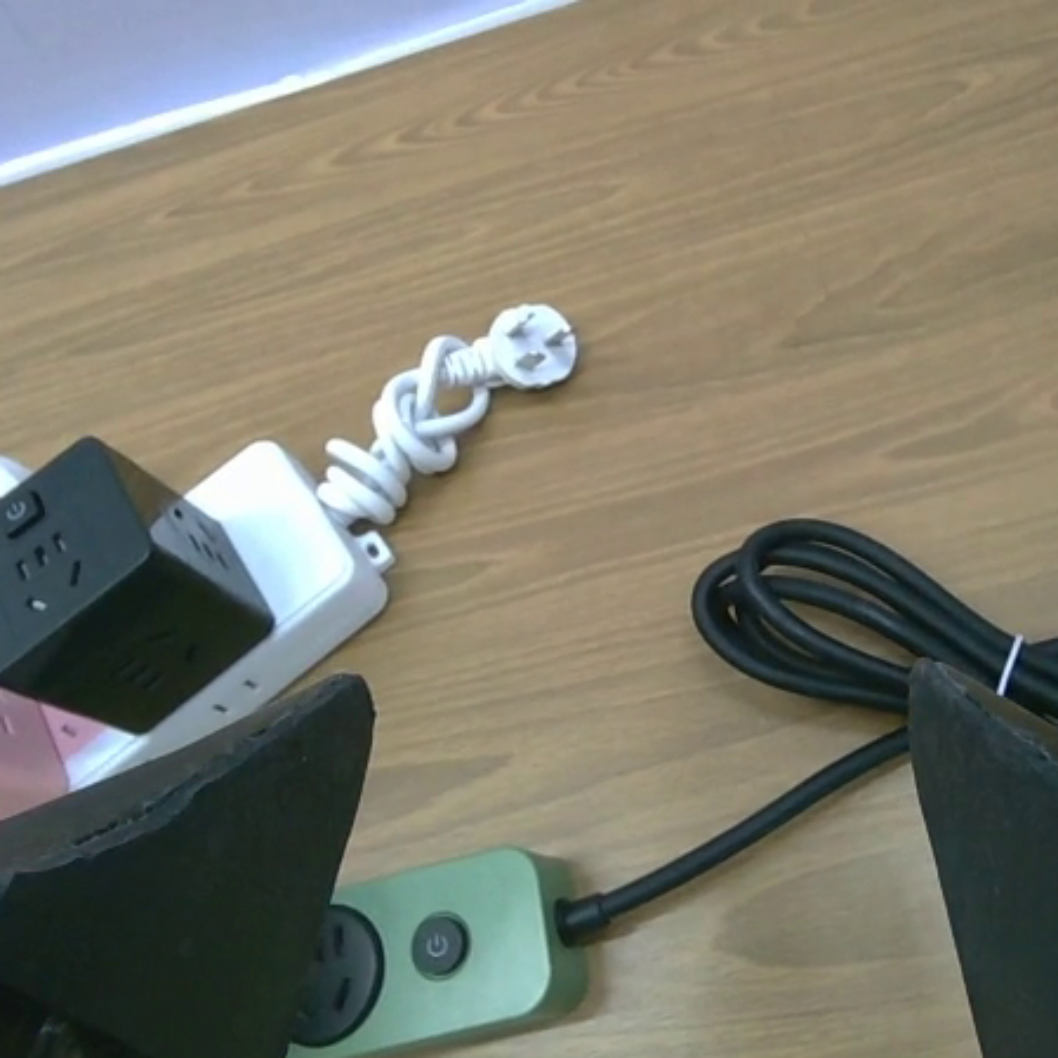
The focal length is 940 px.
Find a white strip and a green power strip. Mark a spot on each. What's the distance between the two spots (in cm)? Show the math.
White strip: pixel (76, 151), depth ≈ 50.7 cm
Green power strip: pixel (441, 953), depth ≈ 25.0 cm
Offset across the image ≈ 42.7 cm
Depth offset = 50.7 - 25.0 = 25.7 cm
Distance = √(offset across the image² + depth offset²) = √(42.7² + 25.7²) = 49.8 cm
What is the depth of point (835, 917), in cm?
26.3
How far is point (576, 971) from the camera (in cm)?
25.9
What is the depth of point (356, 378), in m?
0.389
